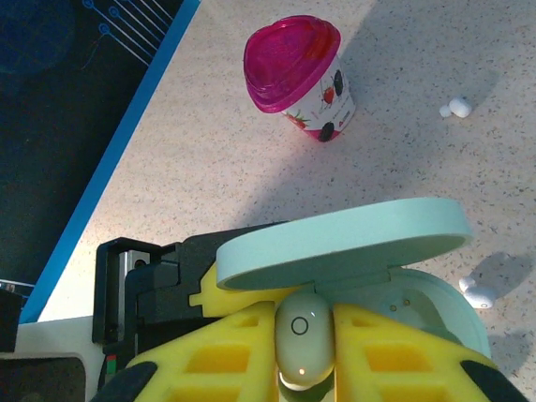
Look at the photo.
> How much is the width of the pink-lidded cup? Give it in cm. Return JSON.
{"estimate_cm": 9}
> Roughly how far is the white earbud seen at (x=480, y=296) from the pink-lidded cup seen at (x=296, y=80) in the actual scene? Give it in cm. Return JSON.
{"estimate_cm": 22}
